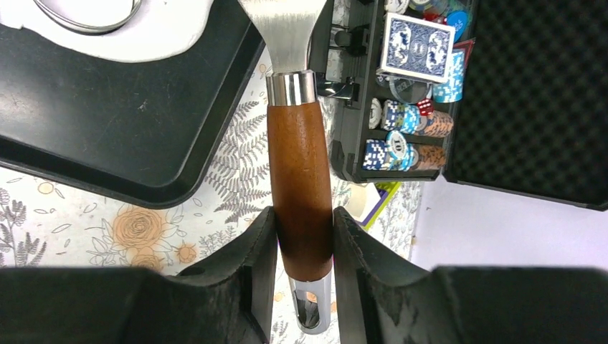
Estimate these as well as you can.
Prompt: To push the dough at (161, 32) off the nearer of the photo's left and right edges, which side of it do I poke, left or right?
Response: right

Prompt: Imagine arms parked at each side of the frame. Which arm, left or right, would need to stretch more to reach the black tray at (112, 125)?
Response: right

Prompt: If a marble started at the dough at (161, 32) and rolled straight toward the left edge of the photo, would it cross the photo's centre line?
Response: no

